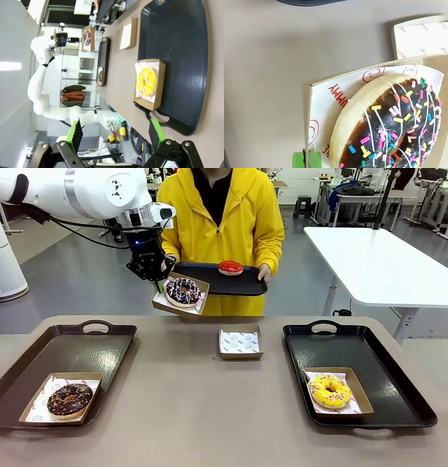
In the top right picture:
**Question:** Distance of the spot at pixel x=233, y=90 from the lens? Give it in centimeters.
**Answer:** 31.8cm

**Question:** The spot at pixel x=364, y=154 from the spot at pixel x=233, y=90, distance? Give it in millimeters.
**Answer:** 240mm

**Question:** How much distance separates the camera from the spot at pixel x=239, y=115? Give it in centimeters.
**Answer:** 32.7cm

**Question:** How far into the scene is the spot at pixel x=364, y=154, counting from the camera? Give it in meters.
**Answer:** 0.145m

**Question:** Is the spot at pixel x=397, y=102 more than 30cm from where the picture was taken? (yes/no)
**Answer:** No

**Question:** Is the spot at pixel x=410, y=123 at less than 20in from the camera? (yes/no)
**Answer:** Yes

